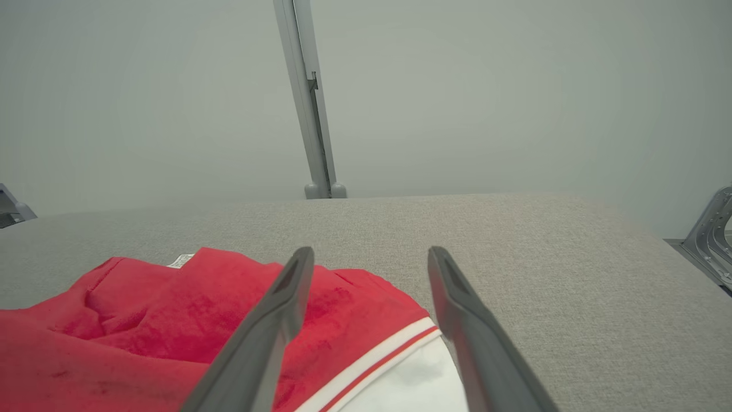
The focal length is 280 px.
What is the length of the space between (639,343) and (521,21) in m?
0.578

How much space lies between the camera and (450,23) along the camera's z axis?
0.532m

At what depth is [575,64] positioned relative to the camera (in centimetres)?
54.9

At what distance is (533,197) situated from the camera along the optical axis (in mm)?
411

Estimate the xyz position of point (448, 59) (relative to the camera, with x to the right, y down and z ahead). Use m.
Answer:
(0.170, -0.345, 0.569)

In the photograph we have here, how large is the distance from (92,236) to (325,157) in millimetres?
501

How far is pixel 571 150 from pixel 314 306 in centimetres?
73.2

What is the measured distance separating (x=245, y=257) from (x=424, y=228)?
0.208 m

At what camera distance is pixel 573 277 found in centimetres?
26.9

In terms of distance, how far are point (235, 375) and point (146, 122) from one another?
89.0cm

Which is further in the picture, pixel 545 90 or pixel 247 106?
pixel 247 106

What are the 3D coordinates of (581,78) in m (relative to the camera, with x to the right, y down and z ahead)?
(0.446, -0.310, 0.562)

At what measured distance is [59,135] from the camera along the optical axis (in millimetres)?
737

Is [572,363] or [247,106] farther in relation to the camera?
[247,106]

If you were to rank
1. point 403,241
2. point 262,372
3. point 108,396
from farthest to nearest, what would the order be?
point 403,241 → point 108,396 → point 262,372

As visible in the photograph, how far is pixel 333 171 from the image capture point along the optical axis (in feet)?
2.460

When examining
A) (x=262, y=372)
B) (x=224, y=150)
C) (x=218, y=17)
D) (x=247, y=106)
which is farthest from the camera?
(x=224, y=150)

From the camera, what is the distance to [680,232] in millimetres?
744

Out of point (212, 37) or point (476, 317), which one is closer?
point (476, 317)

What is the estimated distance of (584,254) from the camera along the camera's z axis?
29.5cm

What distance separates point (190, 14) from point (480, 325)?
78.2 centimetres

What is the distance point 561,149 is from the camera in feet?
2.142

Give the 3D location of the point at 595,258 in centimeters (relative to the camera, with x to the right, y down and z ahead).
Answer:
(24.4, 3.2, 29.0)
